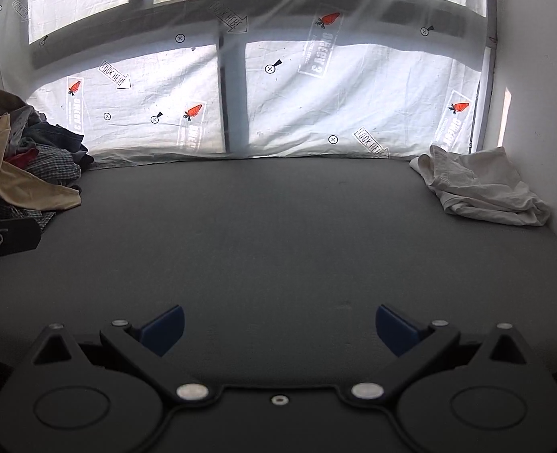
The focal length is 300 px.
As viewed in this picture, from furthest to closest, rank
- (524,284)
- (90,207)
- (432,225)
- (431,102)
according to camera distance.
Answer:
1. (431,102)
2. (90,207)
3. (432,225)
4. (524,284)

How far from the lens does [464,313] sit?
1.161 ft

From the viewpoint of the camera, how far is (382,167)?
833 millimetres

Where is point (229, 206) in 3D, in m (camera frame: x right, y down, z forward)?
(-0.103, -0.043, 0.632)

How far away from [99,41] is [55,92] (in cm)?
26.9

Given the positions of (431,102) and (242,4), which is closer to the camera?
(242,4)

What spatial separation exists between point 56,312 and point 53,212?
41.1cm

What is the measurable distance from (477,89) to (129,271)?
106.9 centimetres

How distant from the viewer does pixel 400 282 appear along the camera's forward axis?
0.418m

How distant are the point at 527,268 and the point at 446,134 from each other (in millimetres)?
574

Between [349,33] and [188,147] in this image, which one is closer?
[349,33]

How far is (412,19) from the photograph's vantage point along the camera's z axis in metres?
0.652

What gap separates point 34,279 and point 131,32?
2.432ft

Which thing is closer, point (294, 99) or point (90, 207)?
point (90, 207)

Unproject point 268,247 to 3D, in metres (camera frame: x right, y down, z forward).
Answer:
(-0.017, 0.035, 0.500)

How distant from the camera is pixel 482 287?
1.288 ft

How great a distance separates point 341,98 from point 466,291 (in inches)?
25.35

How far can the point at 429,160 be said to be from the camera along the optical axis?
27.61 inches

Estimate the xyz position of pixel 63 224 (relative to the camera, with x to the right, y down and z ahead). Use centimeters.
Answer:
(-51.5, -0.6, 58.4)

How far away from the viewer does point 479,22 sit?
0.606 meters

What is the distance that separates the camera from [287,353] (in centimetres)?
32.3

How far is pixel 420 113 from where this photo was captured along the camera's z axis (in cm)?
82.4

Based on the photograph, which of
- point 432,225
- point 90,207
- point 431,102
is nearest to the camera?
point 432,225
